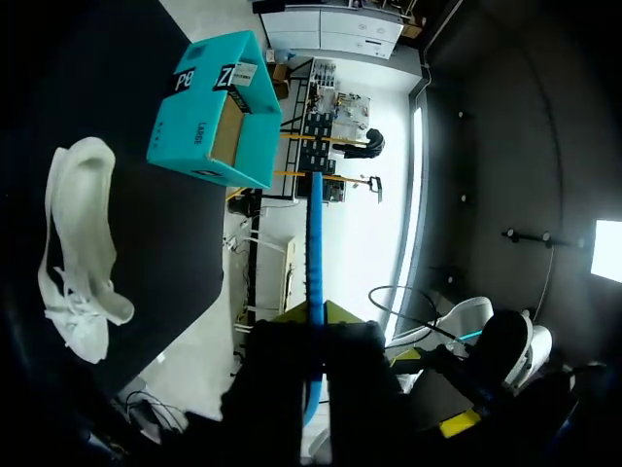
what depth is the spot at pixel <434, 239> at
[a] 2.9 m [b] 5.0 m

a

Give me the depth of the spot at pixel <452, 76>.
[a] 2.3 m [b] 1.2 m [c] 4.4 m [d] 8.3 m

a

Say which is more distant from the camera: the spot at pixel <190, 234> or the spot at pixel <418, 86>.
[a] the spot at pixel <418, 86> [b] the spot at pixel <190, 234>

a

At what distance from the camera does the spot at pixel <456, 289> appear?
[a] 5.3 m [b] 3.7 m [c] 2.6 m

c

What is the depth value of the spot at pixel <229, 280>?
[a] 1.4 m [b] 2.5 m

b

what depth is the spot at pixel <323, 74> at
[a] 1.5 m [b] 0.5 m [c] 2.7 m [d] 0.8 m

c

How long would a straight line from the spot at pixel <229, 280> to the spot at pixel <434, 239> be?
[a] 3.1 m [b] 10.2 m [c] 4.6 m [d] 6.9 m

a

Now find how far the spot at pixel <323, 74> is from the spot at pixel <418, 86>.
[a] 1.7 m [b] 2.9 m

a

